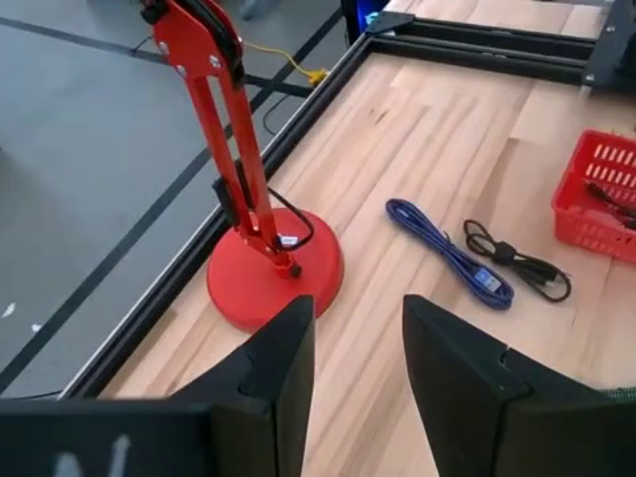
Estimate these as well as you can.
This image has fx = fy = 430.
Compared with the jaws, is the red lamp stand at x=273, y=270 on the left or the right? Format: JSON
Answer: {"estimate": "left"}
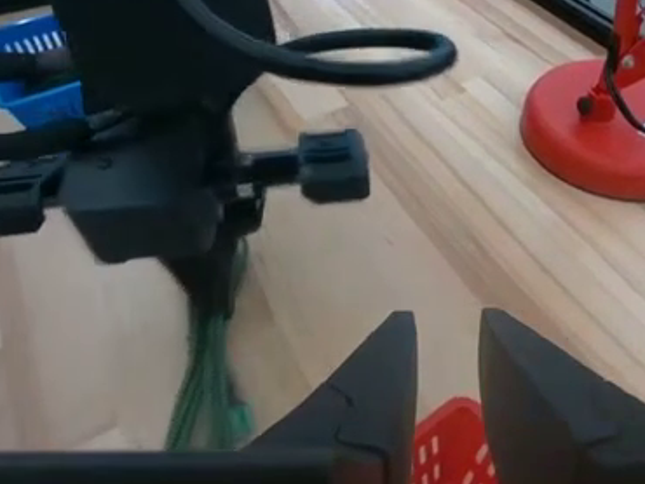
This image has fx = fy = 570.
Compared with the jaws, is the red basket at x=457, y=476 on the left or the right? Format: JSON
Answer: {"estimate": "right"}
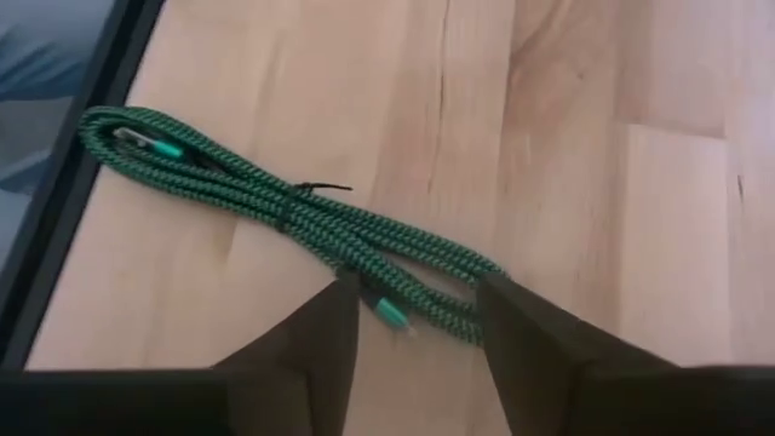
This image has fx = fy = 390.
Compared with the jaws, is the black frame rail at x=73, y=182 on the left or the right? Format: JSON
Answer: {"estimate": "left"}
